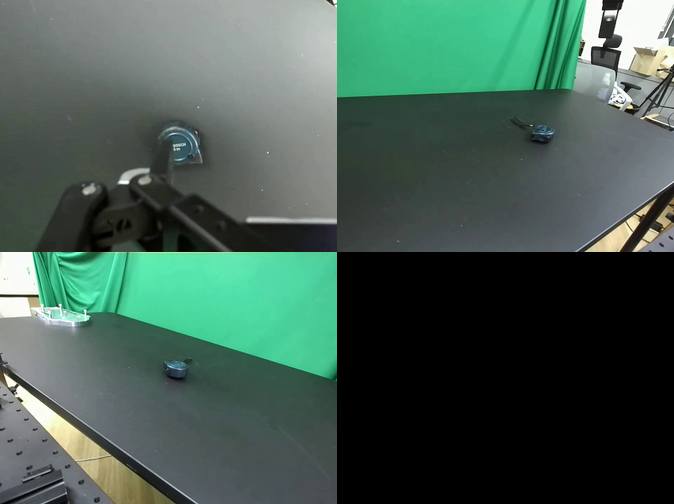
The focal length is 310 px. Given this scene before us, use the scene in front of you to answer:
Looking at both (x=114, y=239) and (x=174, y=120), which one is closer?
(x=114, y=239)

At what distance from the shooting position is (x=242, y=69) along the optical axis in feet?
1.396

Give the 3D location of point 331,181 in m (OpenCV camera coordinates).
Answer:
(0.242, 0.083, 0.442)

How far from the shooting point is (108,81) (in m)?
0.462

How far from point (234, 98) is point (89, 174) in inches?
9.90

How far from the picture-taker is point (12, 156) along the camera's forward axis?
1.690ft

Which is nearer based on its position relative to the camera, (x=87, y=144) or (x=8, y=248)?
(x=87, y=144)

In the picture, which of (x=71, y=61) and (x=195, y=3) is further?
(x=71, y=61)

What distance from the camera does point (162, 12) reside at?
1.405 feet

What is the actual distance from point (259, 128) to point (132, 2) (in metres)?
0.252

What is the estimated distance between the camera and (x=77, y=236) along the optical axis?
89 millimetres

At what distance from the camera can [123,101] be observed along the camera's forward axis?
0.464 metres

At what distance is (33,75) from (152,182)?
42.3cm

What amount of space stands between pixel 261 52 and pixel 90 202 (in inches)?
14.59

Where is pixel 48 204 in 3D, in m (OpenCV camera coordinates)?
(-0.190, 0.125, 0.523)

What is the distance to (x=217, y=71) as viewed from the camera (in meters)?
0.432

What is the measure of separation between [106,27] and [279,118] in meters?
0.278

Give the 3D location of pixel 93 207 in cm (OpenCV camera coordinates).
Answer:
(-2.3, 2.6, 10.2)

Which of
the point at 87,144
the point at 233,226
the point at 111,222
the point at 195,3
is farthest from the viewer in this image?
the point at 87,144

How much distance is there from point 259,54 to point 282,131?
0.378 feet

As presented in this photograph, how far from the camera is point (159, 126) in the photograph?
46.3 centimetres

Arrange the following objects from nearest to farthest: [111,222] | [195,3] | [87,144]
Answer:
[111,222] < [195,3] < [87,144]

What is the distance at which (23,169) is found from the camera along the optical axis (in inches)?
20.33
